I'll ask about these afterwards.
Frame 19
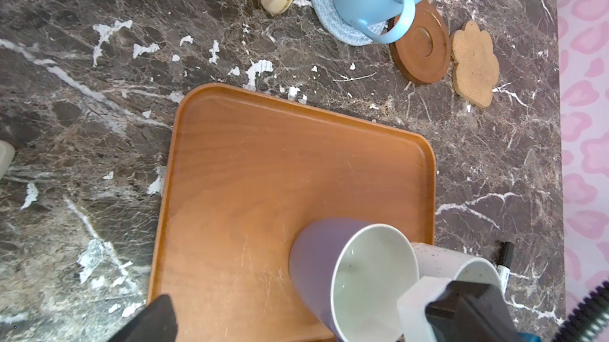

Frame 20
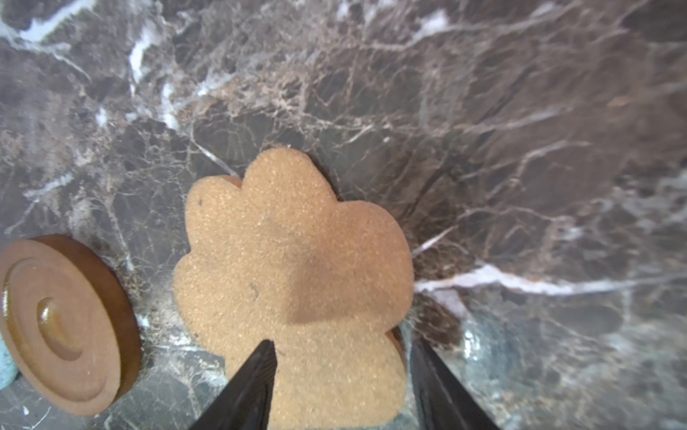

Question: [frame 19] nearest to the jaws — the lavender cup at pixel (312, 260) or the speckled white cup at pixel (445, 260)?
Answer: It would be the lavender cup.

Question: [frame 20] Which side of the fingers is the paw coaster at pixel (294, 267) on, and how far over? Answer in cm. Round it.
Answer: Close to 2cm left.

